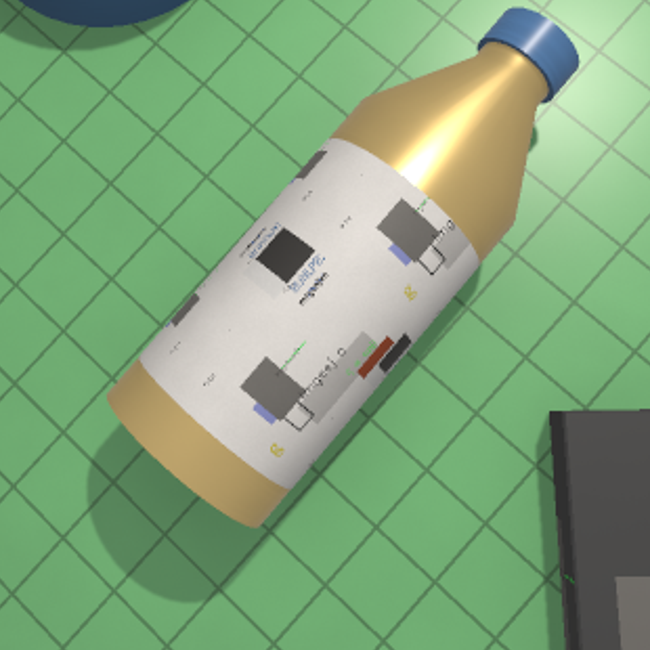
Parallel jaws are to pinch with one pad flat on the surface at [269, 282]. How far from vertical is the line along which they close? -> 19°.
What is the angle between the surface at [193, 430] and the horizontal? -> 3°.
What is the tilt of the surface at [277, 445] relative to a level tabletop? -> 43°.
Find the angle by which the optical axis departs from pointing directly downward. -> 7°.
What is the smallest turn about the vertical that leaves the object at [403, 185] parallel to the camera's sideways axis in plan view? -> 50°.
